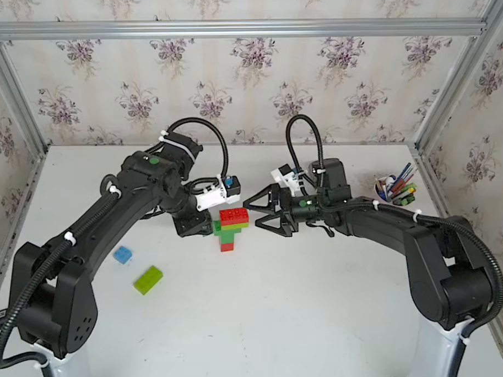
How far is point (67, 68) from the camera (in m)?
1.057
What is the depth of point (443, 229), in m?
0.576
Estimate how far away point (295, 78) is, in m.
1.112
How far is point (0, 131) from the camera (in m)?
1.057
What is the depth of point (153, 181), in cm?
60.0
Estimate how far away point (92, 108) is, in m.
1.156
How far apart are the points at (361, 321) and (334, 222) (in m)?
0.284
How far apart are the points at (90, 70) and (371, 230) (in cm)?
81.3
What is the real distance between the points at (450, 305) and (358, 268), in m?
0.453
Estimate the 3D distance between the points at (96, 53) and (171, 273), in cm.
58.7
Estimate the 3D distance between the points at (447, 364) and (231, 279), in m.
0.473
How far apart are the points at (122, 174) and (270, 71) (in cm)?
63.0
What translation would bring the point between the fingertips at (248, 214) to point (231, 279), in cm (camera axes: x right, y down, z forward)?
-3.8, 15.6, 4.0
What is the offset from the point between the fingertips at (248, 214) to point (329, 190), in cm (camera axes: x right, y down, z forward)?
15.4, -5.6, -11.0
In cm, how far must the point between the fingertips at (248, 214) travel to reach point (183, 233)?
20.0
